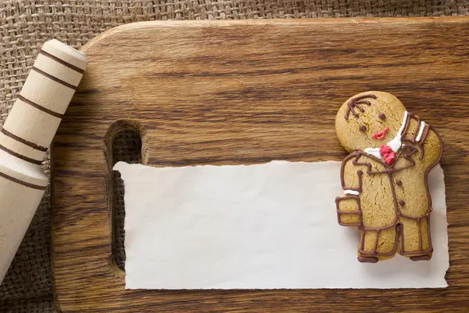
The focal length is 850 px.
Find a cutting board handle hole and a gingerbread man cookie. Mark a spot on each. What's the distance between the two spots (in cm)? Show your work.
Cutting board handle hole: pixel (128, 153), depth ≈ 53.0 cm
Gingerbread man cookie: pixel (387, 176), depth ≈ 47.3 cm
Gap across the image ≈ 15.2 cm
Depth gap = 53.0 - 47.3 = 5.7 cm
Total distance = √(gap across the image² + depth gap²) = √(15.2² + 5.7²) = 16.2 cm
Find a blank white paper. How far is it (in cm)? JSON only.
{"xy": [257, 229], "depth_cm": 49.2}
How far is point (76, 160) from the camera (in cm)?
49.6
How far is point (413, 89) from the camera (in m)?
0.496
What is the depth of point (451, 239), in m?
0.494
